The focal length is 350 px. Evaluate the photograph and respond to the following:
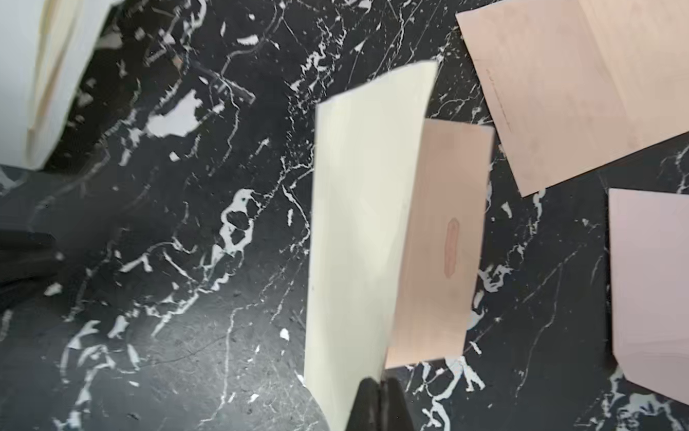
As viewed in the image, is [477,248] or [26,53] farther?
[26,53]

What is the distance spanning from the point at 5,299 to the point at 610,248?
0.359 metres

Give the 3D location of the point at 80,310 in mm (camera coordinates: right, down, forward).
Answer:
(-171, 57, 251)

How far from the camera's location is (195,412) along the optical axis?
242 mm

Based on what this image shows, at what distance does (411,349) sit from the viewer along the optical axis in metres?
0.238

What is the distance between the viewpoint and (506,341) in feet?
0.772

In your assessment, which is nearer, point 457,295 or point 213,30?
point 457,295

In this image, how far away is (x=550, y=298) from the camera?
236mm

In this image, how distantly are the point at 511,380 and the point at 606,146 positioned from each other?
0.581ft

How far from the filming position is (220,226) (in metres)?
0.250

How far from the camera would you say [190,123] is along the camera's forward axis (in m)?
0.257

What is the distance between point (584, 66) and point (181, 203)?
31.6cm

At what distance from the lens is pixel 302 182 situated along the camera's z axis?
0.250 meters

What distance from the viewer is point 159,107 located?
25.9 centimetres

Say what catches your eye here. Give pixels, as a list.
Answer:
- letter paper [367, 229]

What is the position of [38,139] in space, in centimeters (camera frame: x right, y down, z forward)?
(-20.3, -4.9, 25.4)

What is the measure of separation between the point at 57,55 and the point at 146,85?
61mm
